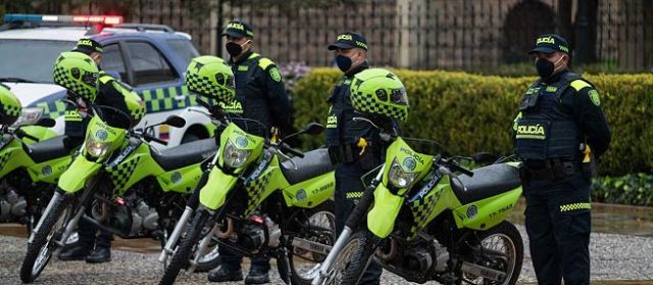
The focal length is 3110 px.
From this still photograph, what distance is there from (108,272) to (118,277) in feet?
1.93

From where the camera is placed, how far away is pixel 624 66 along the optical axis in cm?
3406

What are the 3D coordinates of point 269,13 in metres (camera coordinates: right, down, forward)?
(-0.71, -1.62, 39.03)

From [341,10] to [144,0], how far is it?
8965 mm

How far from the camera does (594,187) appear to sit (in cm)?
3005

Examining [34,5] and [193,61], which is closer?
[193,61]

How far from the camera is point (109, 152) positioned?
20.3 meters

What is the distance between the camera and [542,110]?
17.1 metres

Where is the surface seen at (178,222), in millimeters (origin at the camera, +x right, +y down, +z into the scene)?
(-941, 505, 19687)

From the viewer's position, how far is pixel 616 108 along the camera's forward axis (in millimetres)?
29609

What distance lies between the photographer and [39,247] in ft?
64.7

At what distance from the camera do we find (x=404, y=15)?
42406 mm

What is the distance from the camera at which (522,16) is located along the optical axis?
40.9 m

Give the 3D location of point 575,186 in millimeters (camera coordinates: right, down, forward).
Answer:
(1368, 241, 17031)

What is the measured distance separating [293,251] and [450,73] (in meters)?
13.9

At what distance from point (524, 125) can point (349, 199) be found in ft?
4.33

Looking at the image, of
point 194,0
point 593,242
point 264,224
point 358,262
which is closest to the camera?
point 358,262

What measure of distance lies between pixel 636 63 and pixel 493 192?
16395 mm

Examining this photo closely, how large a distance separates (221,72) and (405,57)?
2106cm

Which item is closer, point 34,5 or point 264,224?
point 264,224

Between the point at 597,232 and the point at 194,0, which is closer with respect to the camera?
the point at 597,232

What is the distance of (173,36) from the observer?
99.6ft

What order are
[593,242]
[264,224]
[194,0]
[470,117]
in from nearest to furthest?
[264,224] → [593,242] → [470,117] → [194,0]
